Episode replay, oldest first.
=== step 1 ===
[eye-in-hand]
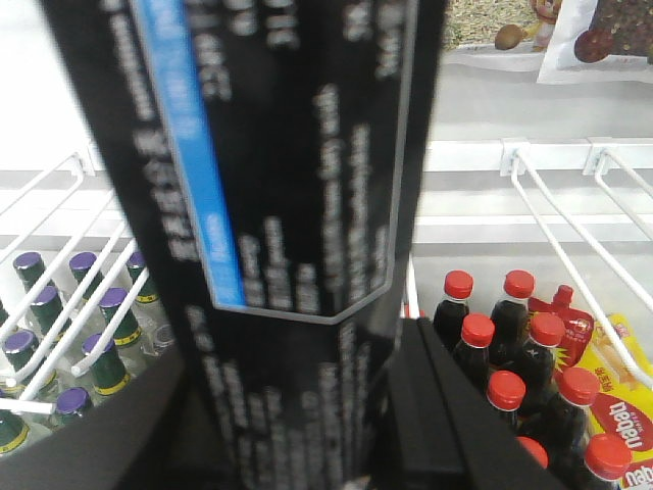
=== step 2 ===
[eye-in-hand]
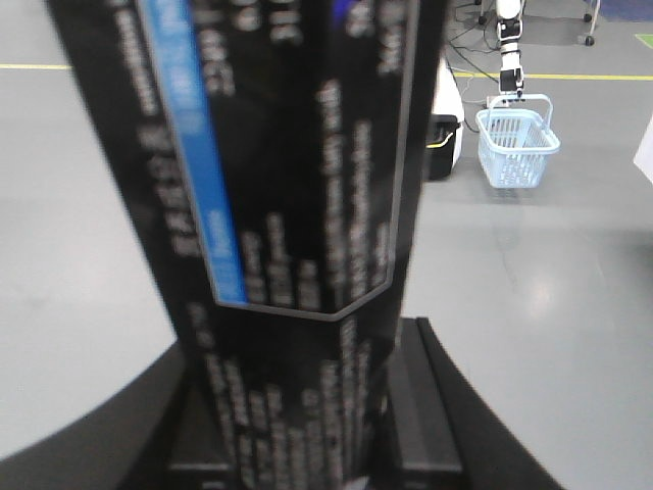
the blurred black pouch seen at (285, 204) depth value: 6 cm
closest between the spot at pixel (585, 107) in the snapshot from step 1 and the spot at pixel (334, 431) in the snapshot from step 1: the spot at pixel (334, 431) in the snapshot from step 1
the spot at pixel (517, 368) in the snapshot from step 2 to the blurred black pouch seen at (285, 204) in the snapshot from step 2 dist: 142 cm
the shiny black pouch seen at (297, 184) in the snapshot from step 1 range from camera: 5 cm
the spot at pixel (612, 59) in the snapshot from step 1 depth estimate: 39 cm
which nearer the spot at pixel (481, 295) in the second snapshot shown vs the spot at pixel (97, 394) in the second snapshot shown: the spot at pixel (97, 394) in the second snapshot shown
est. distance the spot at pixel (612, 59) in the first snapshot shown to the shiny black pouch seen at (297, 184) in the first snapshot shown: 43 cm
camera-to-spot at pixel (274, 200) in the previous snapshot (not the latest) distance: 5 cm
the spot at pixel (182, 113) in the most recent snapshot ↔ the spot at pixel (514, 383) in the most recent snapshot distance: 139 cm
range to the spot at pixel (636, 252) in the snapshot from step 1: 62 cm
